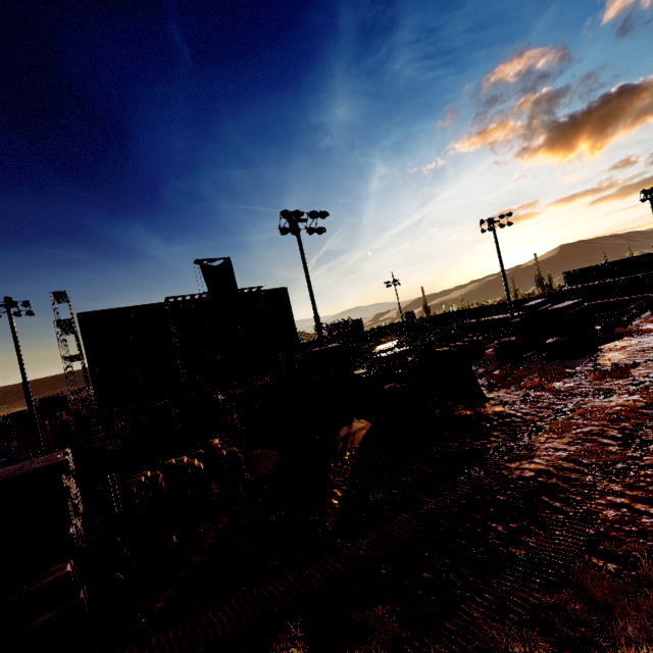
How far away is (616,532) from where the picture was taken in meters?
6.32

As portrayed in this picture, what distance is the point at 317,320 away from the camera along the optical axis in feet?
57.6

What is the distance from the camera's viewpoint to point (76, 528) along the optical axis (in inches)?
369

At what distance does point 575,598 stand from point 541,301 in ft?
77.7

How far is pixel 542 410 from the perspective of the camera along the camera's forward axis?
12859 mm

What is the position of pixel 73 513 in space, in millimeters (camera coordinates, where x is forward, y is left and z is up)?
(9836, 7607, -5640)

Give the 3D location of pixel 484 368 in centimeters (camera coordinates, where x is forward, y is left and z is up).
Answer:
(2103, -1015, -273)

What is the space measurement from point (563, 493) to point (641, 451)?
9.88 ft

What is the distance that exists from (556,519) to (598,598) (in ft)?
6.49

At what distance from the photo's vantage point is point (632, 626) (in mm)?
4434

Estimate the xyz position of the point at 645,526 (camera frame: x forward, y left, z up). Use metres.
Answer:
(6.29, -6.14, -3.86)

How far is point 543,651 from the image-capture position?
457cm

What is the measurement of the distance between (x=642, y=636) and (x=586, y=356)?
18.6m

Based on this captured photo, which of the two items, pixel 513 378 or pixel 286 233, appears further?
pixel 513 378

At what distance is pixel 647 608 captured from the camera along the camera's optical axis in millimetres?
4676

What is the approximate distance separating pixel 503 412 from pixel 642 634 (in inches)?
353

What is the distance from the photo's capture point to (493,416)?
12750 millimetres

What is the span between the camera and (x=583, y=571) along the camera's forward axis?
18.5 ft

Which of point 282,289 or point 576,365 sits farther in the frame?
point 282,289

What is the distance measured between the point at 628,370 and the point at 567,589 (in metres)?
13.5

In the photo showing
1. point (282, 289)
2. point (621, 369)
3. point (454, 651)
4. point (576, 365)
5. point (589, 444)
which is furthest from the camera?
point (282, 289)

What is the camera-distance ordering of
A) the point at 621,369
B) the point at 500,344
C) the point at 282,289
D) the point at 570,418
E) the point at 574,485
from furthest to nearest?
the point at 282,289
the point at 500,344
the point at 621,369
the point at 570,418
the point at 574,485

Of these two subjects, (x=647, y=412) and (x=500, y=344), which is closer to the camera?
(x=647, y=412)
